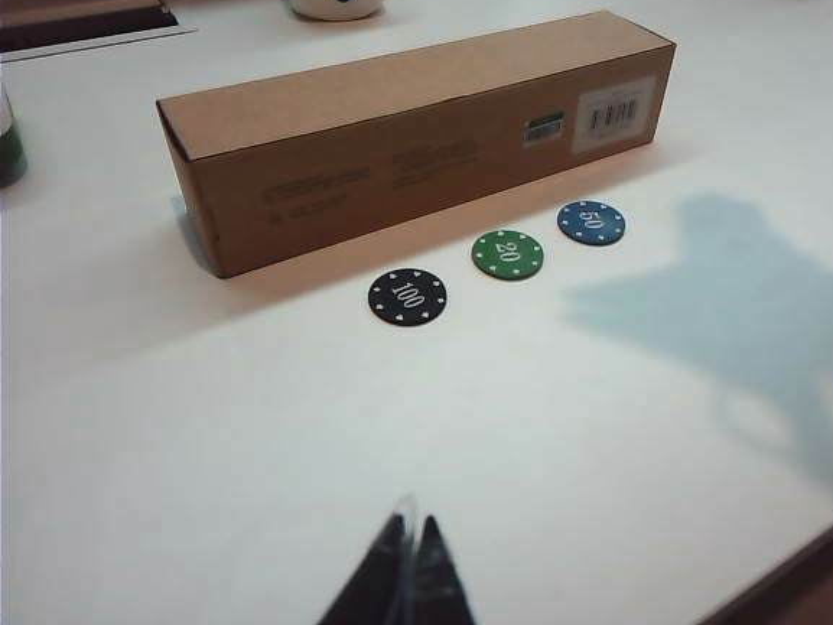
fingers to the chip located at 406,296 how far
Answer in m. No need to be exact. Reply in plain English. Around 0.23 m, I'd say.
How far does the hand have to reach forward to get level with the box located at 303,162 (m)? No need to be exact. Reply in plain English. 0.23 m or so.
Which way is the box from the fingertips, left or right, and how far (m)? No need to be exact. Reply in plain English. Close to 0.07 m to the left.
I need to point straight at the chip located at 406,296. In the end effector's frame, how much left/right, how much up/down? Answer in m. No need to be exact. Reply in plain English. You'd move 0.03 m to the left and 0.08 m down.
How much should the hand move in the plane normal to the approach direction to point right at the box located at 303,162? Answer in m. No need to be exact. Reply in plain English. To line the gripper up with the box located at 303,162 in its own frame, it should move 0.07 m to the left and 0.02 m down.
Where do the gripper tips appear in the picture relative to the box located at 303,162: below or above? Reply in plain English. The gripper tips appear below the box located at 303,162 in the picture.
